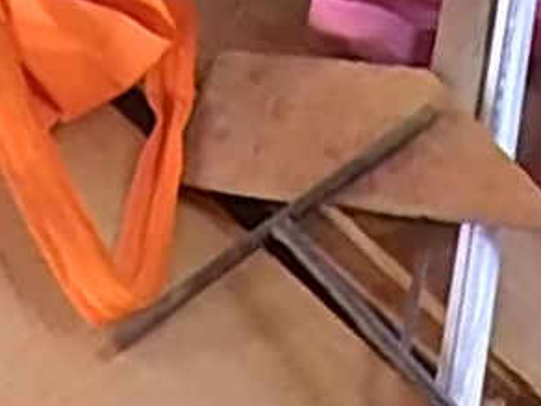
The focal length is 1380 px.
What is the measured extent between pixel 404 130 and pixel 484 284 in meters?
0.09

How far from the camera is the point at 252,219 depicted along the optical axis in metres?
0.67

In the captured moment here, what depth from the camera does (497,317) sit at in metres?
0.62

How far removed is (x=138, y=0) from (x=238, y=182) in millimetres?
109

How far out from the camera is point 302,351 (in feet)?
2.06

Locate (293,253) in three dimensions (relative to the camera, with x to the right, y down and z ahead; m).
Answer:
(0.011, 0.022, 0.623)

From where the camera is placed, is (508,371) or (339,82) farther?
(339,82)

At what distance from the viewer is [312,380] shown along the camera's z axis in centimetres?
61.5

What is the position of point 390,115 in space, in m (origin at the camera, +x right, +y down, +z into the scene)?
(0.057, -0.042, 0.659)

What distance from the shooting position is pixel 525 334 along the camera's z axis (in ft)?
2.02

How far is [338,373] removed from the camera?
616 millimetres

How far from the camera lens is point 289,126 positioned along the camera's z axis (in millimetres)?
676

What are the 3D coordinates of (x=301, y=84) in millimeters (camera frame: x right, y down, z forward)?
(15, -59, 688)

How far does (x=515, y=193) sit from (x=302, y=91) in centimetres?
12.6

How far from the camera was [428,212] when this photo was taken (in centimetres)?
63.0

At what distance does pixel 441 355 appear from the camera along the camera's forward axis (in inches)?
23.92

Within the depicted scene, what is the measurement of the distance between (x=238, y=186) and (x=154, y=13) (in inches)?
3.93

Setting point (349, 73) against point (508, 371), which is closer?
point (508, 371)

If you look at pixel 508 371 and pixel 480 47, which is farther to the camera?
pixel 480 47

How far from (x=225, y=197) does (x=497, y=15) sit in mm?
172

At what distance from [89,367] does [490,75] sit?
239 mm
